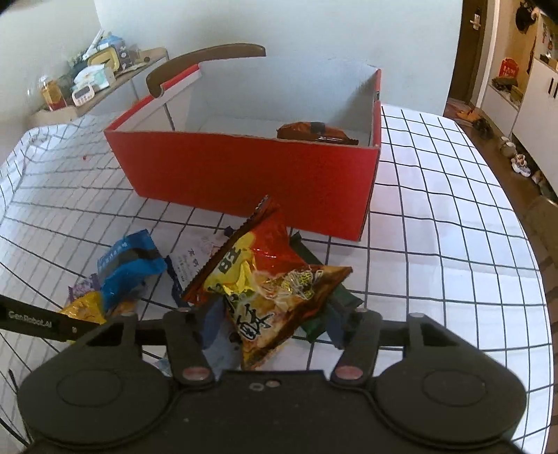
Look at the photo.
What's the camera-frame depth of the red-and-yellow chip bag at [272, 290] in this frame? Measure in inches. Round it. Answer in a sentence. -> Measured from the camera, the red-and-yellow chip bag at [272, 290] is 5 in away.
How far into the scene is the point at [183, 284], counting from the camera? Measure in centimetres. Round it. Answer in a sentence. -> The point at [183, 284] appears at a camera distance of 21 cm.
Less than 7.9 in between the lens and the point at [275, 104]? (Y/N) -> N
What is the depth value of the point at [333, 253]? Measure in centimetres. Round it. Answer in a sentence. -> The point at [333, 253] lies at roughly 24 cm from the camera.
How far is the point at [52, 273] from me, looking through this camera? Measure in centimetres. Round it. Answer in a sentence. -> In this image, the depth of the point at [52, 273] is roughly 25 cm.
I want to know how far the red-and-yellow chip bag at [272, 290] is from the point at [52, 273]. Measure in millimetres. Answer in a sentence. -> The red-and-yellow chip bag at [272, 290] and the point at [52, 273] sit about 319 mm from each other.
